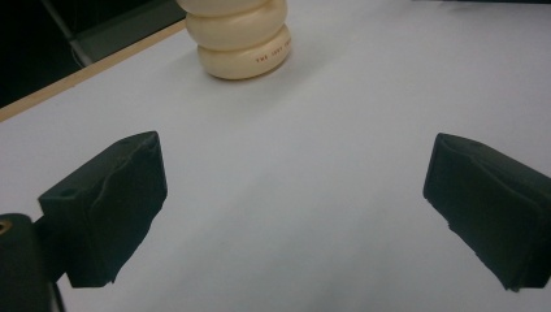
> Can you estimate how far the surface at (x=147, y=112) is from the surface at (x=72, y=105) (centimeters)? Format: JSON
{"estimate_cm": 11.1}
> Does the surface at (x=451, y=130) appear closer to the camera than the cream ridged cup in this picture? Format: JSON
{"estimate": true}
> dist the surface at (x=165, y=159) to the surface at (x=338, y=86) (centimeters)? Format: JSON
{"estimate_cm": 16.4}
